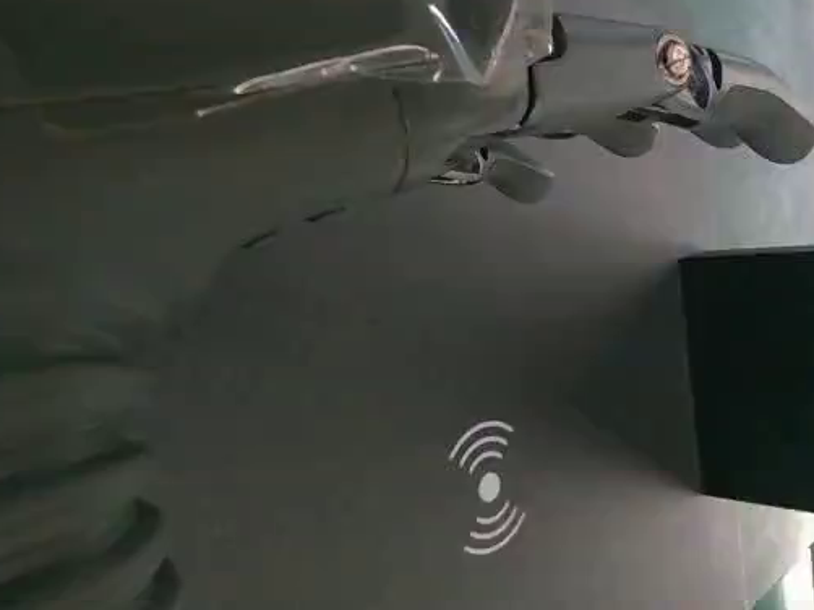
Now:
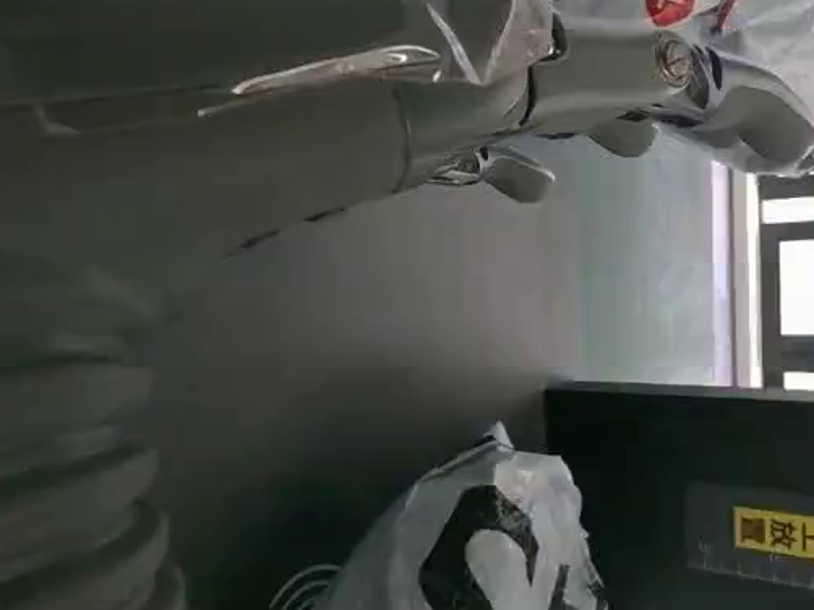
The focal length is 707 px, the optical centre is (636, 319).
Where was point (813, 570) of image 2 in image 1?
out of view
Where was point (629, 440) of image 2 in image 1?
[771, 303]
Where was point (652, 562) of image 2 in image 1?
[801, 427]
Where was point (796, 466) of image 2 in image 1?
out of view
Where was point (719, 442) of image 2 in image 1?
out of view
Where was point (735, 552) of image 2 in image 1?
out of view
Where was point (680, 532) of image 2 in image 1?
out of view
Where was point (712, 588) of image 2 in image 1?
out of view
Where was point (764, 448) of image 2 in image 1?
out of view
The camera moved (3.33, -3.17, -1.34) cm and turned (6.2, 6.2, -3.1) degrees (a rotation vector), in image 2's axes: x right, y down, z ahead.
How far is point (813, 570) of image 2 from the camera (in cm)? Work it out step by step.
Match in image 1: out of view, so can't triangulate
Depth ≈ 34.0 cm
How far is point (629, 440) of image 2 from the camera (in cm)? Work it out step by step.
Match in image 1: (771, 303)
Lens distortion: small
With the camera's turn undone = (771, 303) rotated by (-6.2, -6.2, 3.1) degrees = (692, 385)
Shift in x = 692 - 629 = 63 px
Pixels from centre = 692 - 636 = 56 px
Depth = (focal length × move right - pixels from centre × move ahead) / shift = (707 × 3.33 - 56 × (-1.34)) / 63 = (2354.31 - (-75.04)) / 63 = 2429.35 / 63 = 38.6 cm
